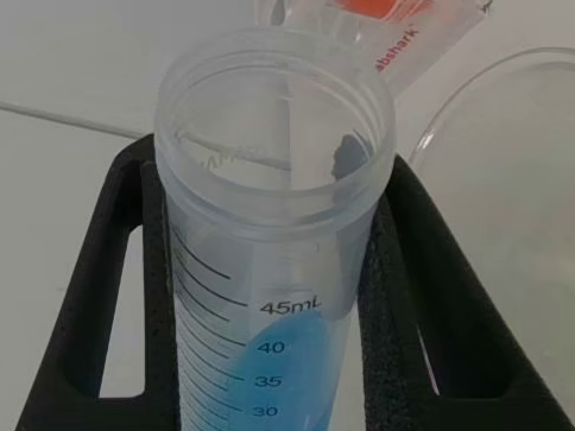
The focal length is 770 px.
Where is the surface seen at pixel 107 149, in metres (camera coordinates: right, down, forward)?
(-0.110, -0.041, 0.456)

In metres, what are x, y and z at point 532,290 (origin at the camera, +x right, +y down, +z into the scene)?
(0.092, 0.028, 0.305)

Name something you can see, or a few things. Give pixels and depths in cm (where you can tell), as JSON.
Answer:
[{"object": "tube", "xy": [259, 386], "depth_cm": 12.7}, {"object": "beaker", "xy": [550, 243]}]

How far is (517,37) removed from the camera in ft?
1.11

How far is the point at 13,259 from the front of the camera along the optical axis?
399mm

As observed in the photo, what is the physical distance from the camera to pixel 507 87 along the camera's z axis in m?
0.34

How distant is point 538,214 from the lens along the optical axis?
0.31 meters

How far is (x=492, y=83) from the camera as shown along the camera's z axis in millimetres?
349

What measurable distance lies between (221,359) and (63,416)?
0.05 metres

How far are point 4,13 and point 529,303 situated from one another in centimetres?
35.0

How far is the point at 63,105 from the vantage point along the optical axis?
0.46 m

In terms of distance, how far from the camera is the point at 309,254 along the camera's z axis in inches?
4.21

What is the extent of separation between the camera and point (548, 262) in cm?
30.2

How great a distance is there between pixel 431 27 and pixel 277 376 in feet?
0.91
